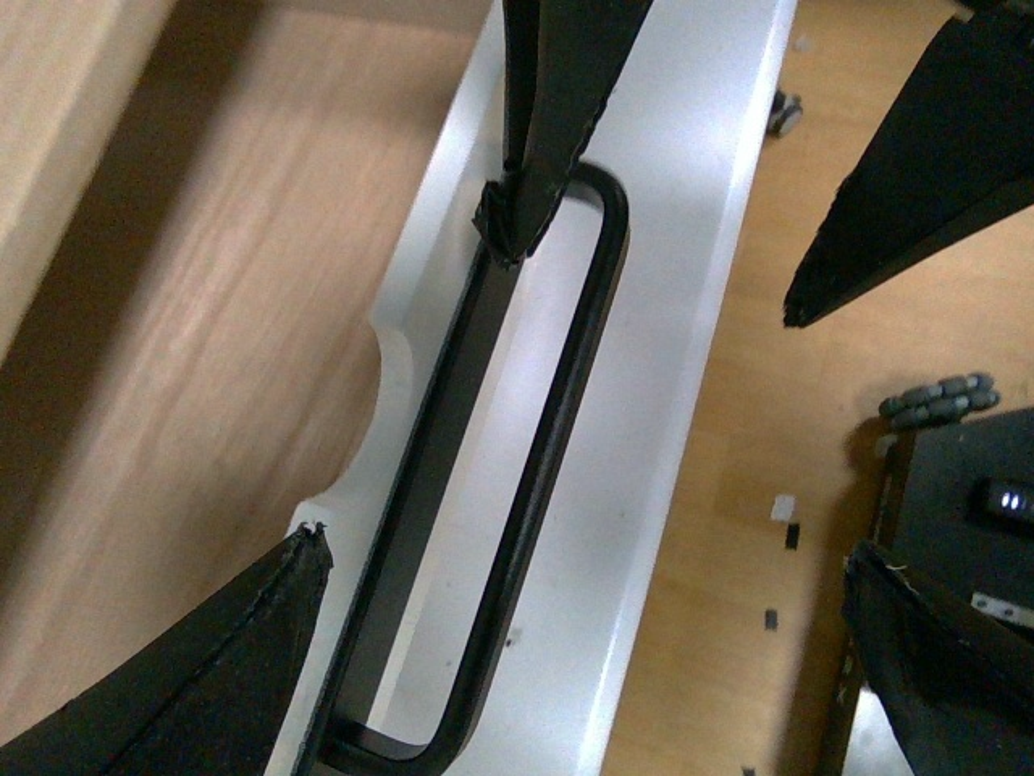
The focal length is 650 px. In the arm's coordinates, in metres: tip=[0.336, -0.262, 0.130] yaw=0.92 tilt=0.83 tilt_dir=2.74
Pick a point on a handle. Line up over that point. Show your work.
Handle: pixel (545, 469)
Spot straight below the gripper: (645, 567)
Gap right in the image ≈ -0.015 m
Gap up in the image ≈ 0.018 m
Image right, in the arm's axes = (cos(yaw), sin(yaw)) = (cos(0.92), sin(0.92)) = (0.606, 0.796)
Image up, in the arm's axes = (-sin(yaw), cos(yaw)) = (-0.796, 0.606)
Move = gap right × image right + gap up × image up = -0.015 × (0.606, 0.796) + 0.018 × (-0.796, 0.606) = (-0.023, -0.001) m
New position = tip + move = (0.336, -0.262) + (-0.023, -0.001) = (0.313, -0.263) m
Length of the move = √((-0.023)² + (-0.001)²) = 0.023 m
Lined up before the move (within 0.02 m)? 0.023 ≥ 0.02, so no
